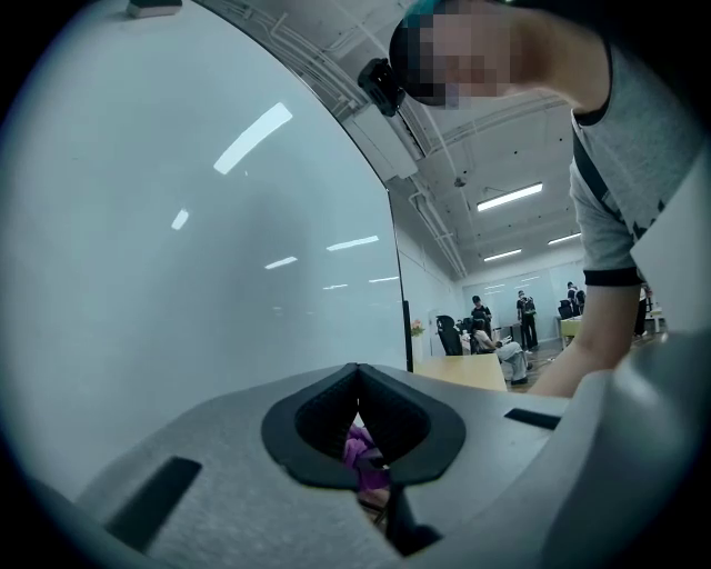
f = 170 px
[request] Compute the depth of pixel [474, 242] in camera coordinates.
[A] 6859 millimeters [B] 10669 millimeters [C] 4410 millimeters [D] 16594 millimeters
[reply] C
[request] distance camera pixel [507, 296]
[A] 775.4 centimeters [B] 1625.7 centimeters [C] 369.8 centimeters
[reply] C
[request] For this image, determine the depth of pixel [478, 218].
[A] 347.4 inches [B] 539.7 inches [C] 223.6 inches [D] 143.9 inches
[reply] D
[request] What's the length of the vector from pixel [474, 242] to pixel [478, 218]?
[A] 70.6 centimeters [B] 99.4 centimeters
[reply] B
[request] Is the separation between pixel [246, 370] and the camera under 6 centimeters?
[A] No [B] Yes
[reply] A
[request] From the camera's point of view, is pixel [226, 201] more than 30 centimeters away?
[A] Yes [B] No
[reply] B
